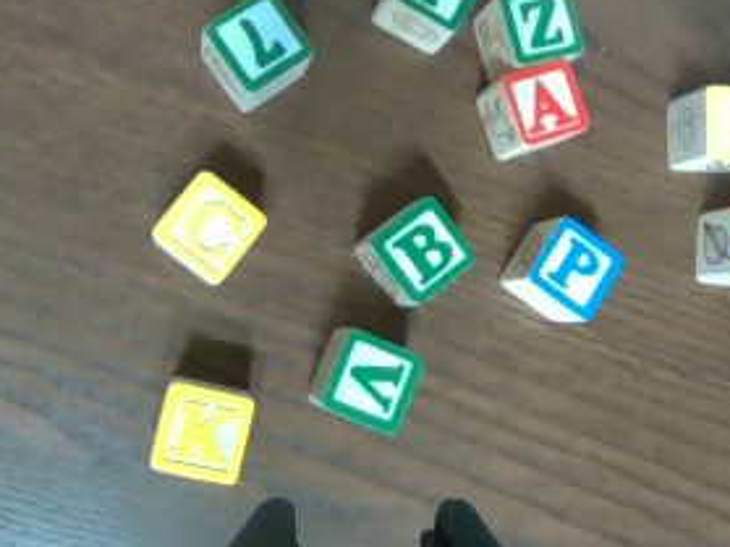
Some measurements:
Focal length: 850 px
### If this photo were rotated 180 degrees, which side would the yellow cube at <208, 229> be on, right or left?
right

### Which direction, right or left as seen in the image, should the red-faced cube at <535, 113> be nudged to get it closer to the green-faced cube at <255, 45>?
left

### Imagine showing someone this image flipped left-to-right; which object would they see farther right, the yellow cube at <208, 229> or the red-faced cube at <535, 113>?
the yellow cube

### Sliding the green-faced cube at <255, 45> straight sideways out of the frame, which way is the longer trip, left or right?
right

